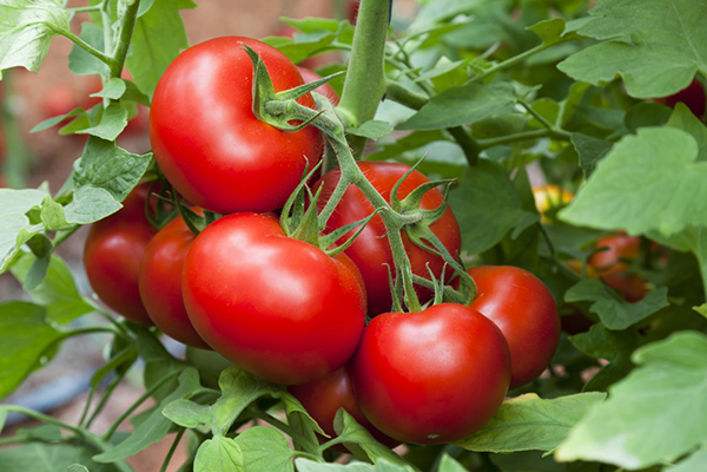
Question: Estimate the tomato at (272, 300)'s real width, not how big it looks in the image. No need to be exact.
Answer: 0.08 meters.

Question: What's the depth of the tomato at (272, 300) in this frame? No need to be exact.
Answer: 0.46 meters.

